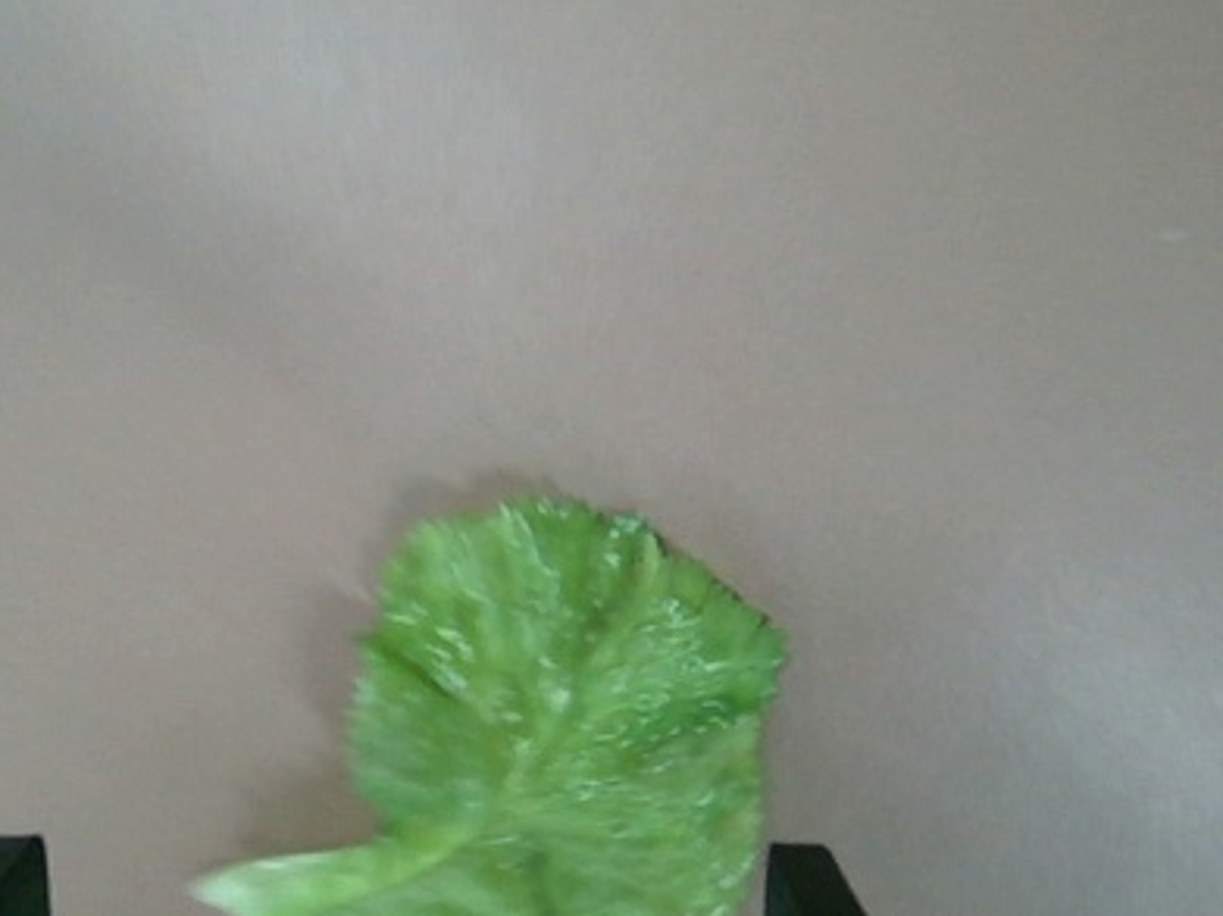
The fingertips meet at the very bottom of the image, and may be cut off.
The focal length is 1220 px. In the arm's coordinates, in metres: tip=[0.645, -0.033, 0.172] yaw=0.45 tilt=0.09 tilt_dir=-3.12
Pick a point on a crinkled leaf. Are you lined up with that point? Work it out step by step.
Crinkled leaf: pixel (567, 679)
Going straight down, the gripper lands at: (493, 651)
Offset right in the picture ≈ 0.019 m
Offset up in the picture ≈ -0.008 m
Picture right, in the arm's axes = (cos(yaw), sin(yaw)) = (cos(0.45), sin(0.45)) = (0.900, 0.435)
Picture up, in the arm's axes = (-sin(yaw), cos(yaw)) = (-0.435, 0.900)
Move = offset right × picture right + offset up × picture up = 0.019 × (0.900, 0.435) + (-0.008) × (-0.435, 0.900) = (0.021, 0.001) m
Target = tip + move = (0.645, -0.033) + (0.021, 0.001) = (0.666, -0.032) m
Length of the move = √(0.021² + 0.001²) = 0.021 m
Lined up (within 0.02 m)? 0.021 ≥ 0.02, so no
